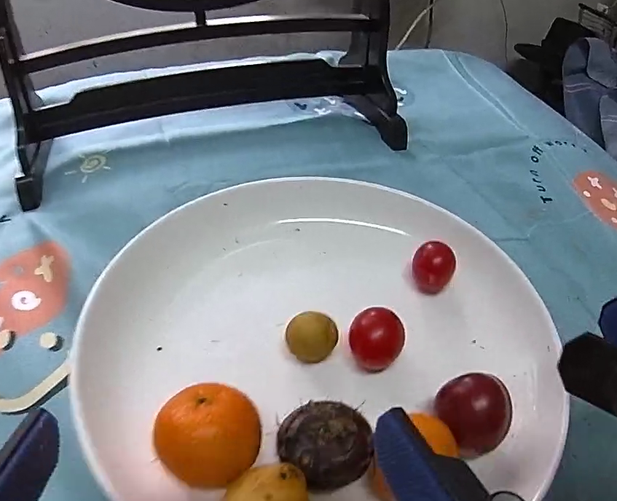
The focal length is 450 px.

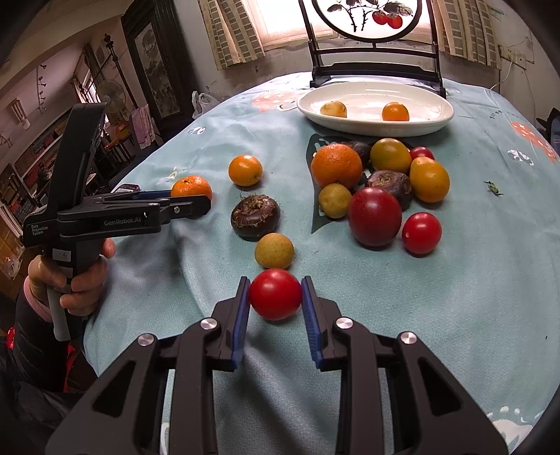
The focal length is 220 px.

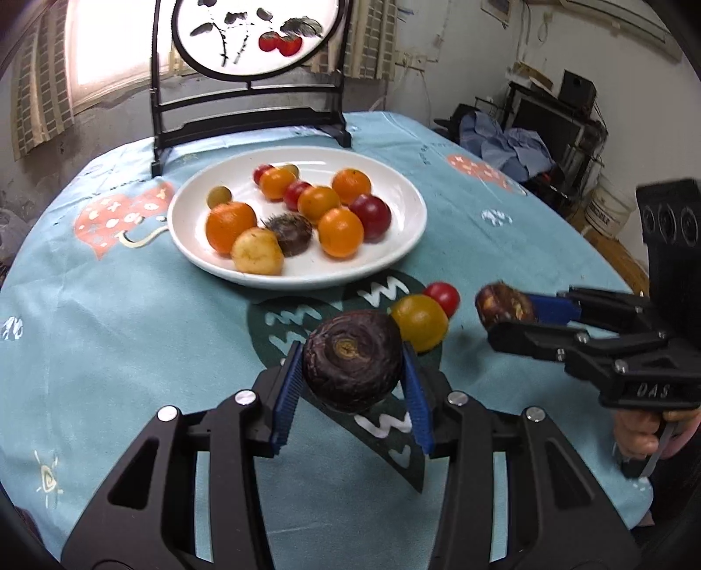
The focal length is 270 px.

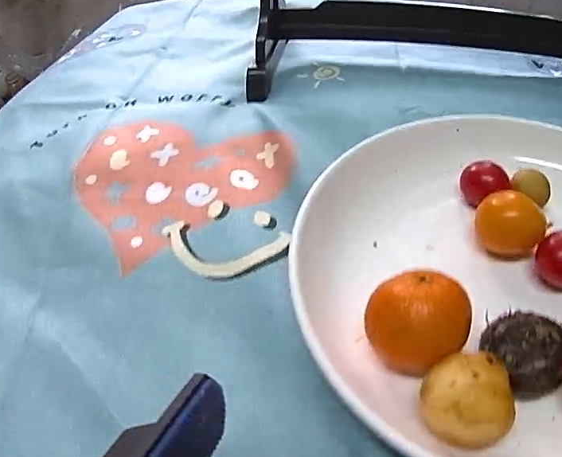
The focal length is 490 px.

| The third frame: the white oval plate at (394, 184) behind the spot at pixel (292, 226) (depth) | 87 mm |
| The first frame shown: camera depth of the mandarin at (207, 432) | 158 mm |
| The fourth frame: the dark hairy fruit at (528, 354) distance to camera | 181 mm |
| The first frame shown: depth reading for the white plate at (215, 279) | 265 mm |
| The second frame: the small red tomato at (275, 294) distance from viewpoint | 107 mm |
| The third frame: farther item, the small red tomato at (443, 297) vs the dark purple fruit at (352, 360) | the small red tomato |
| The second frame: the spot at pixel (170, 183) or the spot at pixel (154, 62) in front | the spot at pixel (170, 183) |
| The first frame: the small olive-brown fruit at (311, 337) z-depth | 221 mm |
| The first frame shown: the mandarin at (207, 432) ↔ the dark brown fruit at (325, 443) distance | 50 mm |
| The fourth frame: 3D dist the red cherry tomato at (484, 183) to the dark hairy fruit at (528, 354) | 119 mm |
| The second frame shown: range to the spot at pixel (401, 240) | 137 mm |
